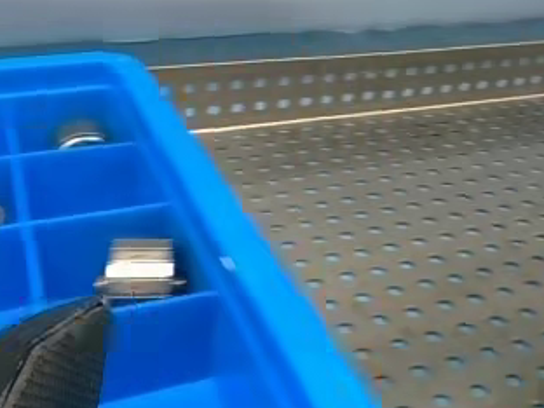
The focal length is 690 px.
Operator: Work out how much farther point (506, 70) lies from the camera than point (471, 370) does. Use a full sentence.
Robot: The depth offset of point (506, 70) relative to point (471, 370) is 24.9 cm.
Operator: Work out how much farther point (380, 128) lies from the camera than point (145, 299) does. Use a full sentence.
Robot: The depth offset of point (380, 128) relative to point (145, 299) is 24.0 cm.
Operator: Tell me the distance from the viewpoint to point (483, 150). Use a full sentence.
Robot: The camera depth at point (483, 150) is 44.0 cm.
Operator: What's the distance to point (447, 122) from the camera position? Use a full sentence.
Robot: Measured from the camera, point (447, 122) is 47.3 cm away.
Operator: Guess how far point (504, 124) is from the lens. Use a full sentence.
Robot: The range from the camera to point (504, 124) is 47.8 cm.
Operator: Next, the distance between point (483, 150) and point (506, 70). Use a full sentence.
Robot: Point (506, 70) lies at a distance from point (483, 150) of about 10.4 cm.
Operator: What is the true 3D distance from point (145, 299) to point (471, 370)? Use a full sentence.
Robot: The real-world distance between point (145, 299) and point (471, 370) is approximately 12.8 cm.
